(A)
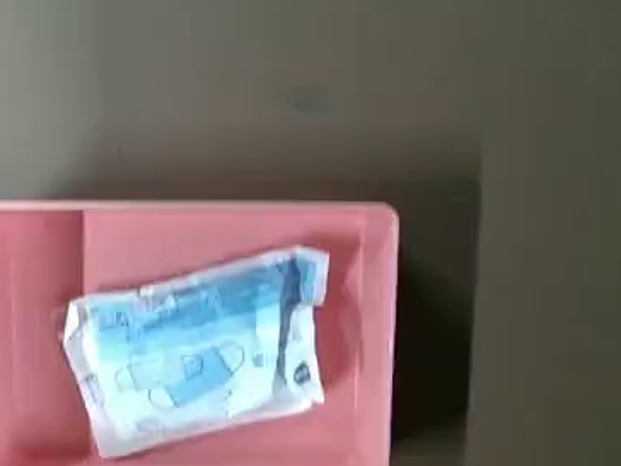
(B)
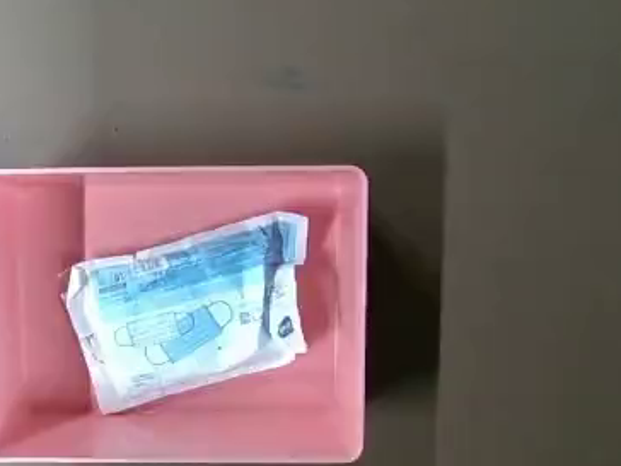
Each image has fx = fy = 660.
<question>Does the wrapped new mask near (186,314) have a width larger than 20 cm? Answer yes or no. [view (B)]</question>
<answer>No</answer>
